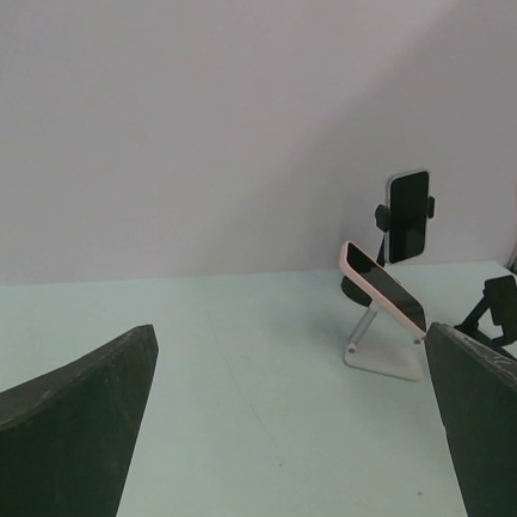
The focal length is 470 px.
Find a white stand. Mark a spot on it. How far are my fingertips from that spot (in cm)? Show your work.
Where the fingertips would meet: at (289, 324), depth ≈ 14.9 cm
White stand: at (377, 357), depth ≈ 66.4 cm
Forward = object depth - fingertip depth = 66.4 - 14.9 = 51.5 cm
Right of the fingertips ≈ 11.9 cm
Down from the fingertips ≈ 10.8 cm
Distance = sqrt(forward^2 + right^2 + down^2) = sqrt(51.5^2 + 11.9^2 + 10.8^2) = 53.9 cm
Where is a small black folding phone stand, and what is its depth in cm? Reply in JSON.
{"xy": [499, 300], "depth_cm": 66.9}
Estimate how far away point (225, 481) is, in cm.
46.1
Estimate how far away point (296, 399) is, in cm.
57.5
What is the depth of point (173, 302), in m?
0.704
